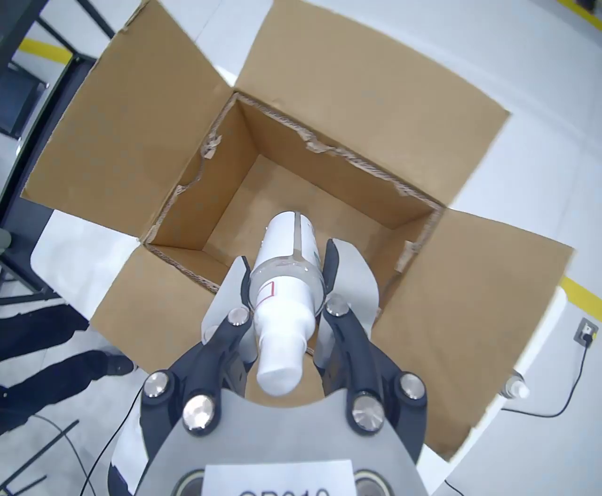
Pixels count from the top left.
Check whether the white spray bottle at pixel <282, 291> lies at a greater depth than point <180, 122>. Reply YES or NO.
NO

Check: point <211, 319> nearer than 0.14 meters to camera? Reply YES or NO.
YES

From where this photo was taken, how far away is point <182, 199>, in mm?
312 millimeters

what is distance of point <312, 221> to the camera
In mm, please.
423 millimeters

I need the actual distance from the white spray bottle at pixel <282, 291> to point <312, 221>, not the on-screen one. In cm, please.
33 centimeters

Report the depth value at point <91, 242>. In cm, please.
45 centimeters

